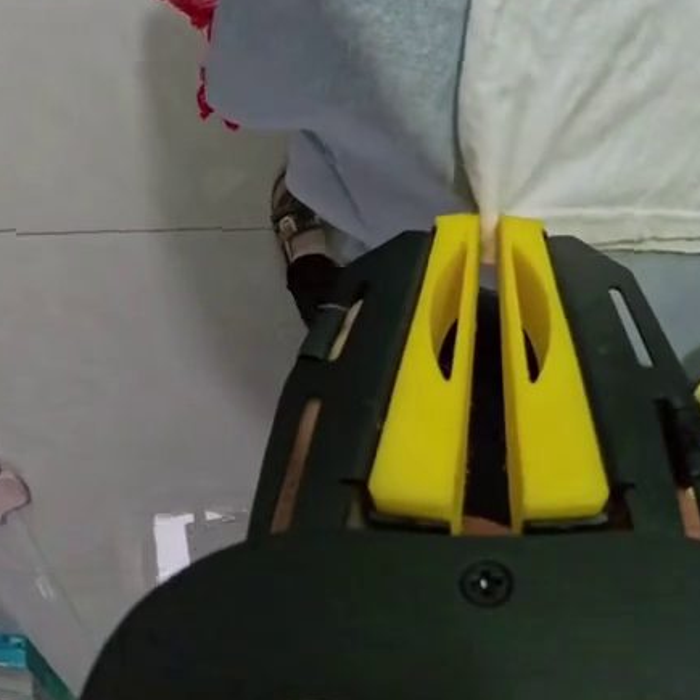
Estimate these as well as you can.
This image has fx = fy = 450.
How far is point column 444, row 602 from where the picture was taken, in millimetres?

53 mm

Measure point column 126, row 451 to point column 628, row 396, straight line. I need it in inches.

43.2 in

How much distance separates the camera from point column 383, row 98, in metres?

0.143 m

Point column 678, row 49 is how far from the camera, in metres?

0.171 m

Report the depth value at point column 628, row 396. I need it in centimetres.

6.9 cm

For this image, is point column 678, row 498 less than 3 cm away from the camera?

No

